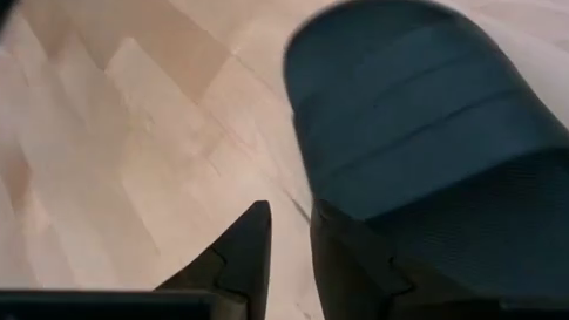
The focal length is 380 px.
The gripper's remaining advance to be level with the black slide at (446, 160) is 0.022 m.
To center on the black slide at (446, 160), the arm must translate right.
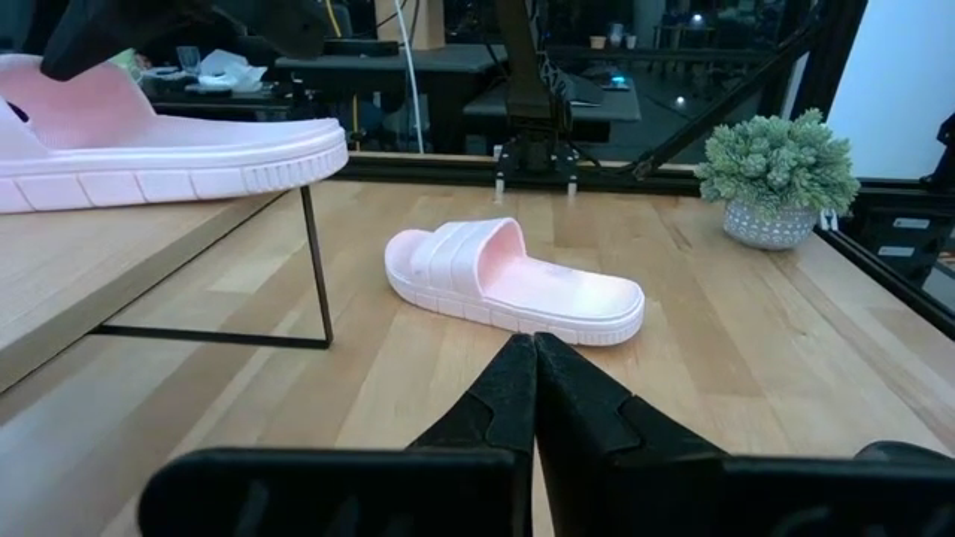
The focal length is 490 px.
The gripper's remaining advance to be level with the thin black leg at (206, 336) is 0.246 m.
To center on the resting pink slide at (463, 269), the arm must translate left.
